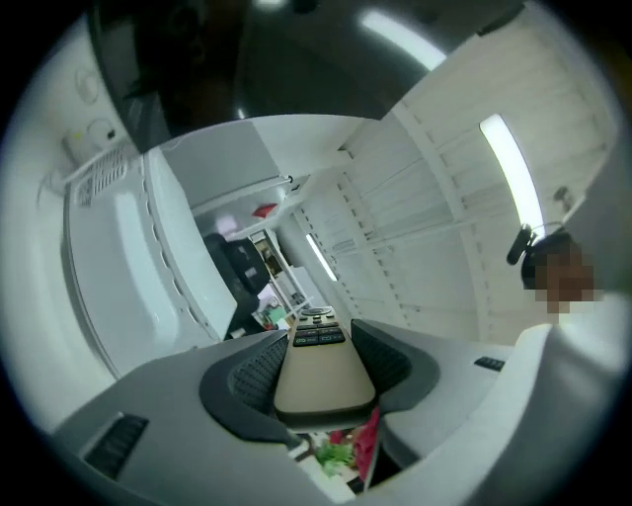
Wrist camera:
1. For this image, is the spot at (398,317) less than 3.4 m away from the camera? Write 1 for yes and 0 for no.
1
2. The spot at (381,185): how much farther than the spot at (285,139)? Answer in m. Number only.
0.66
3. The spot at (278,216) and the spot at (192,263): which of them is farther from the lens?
spot at (278,216)
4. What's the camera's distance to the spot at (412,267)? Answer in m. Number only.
2.01
